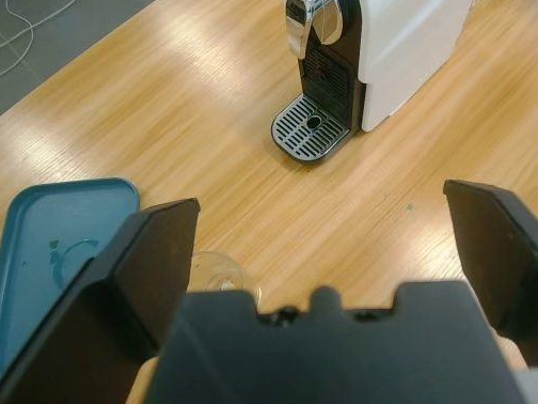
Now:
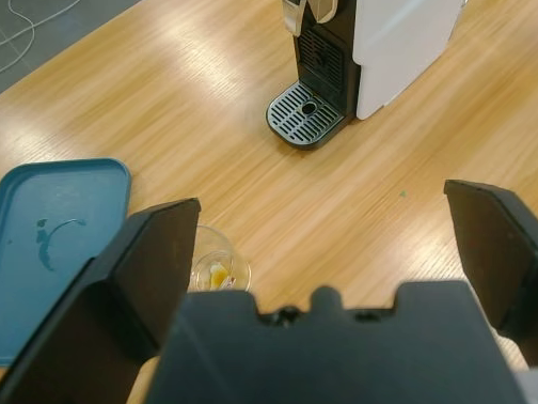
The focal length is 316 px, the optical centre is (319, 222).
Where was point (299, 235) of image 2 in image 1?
[307, 251]
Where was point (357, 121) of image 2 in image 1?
[362, 133]
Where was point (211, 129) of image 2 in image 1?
[217, 144]
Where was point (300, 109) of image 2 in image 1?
[305, 123]
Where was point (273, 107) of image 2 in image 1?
[278, 122]
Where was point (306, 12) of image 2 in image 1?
[311, 34]
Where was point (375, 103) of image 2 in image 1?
[380, 115]
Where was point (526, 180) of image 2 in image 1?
[535, 189]
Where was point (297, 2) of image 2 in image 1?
[301, 22]
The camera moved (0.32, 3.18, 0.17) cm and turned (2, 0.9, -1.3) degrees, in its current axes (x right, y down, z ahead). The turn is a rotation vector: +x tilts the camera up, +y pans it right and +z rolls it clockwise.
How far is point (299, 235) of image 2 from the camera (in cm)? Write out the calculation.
Same point in image 1: (307, 251)
Lens distortion: small
With the camera's turn undone = (307, 251) rotated by (-2, -0.9, 1.3) degrees = (301, 262)
Disparity in y = 262 − 235 = 27 px
Pixels from centre = 262 − 222 = 40 px
Depth = (focal length × move down − pixels from centre × move ahead) / disparity = (316 × 3.18 − 40 × 0.17) / 27 = (1004.88 − 6.8) / 27 = 998.08 / 27 = 37.0 cm
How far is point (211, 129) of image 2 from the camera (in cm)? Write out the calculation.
Same point in image 1: (217, 144)
Lens distortion: small
With the camera's turn undone = (217, 144) rotated by (-2, -0.9, 1.3) degrees = (214, 153)
Disparity in y = 153 − 129 = 24 px
Pixels from centre = 153 − 222 = -69 px
Depth = (focal length × move down − pixels from centre × move ahead) / disparity = (316 × 3.18 − (-69) × 0.17) / 24 = (1004.88 − (-11.73)) / 24 = 1016.61 / 24 = 42.4 cm
